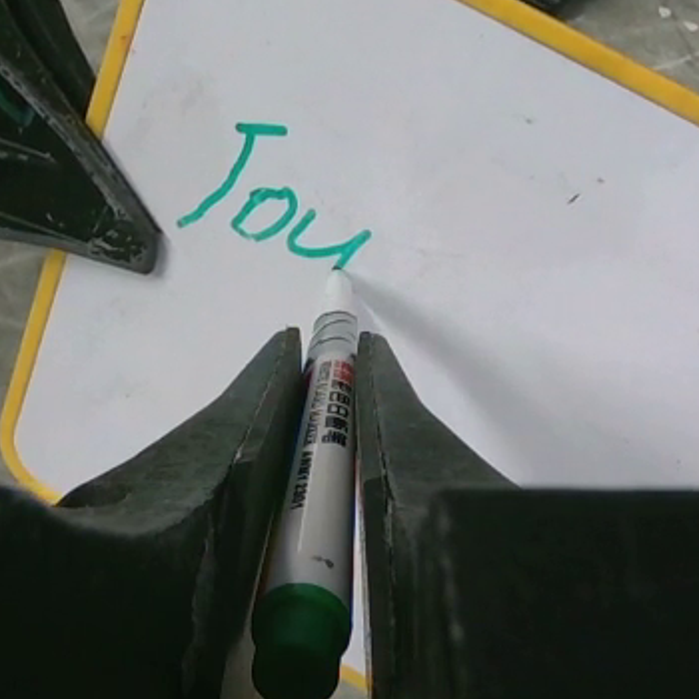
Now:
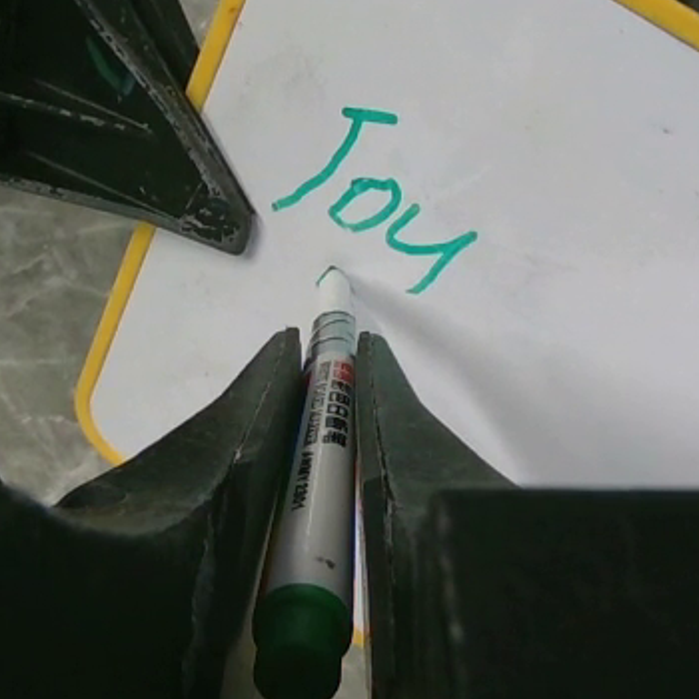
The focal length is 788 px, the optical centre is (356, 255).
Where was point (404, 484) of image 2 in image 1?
on the gripper
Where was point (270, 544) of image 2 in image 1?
on the gripper
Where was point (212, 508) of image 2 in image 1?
on the gripper
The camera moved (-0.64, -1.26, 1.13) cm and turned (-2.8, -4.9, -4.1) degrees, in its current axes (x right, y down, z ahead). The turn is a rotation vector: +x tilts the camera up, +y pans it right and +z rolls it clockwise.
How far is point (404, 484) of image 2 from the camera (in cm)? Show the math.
Same point in image 1: it moves with the camera, so can't triangulate
Estimated depth: about 8.1 cm
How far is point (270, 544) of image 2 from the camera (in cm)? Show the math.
Same point in image 1: it moves with the camera, so can't triangulate
Estimated depth: about 9.4 cm
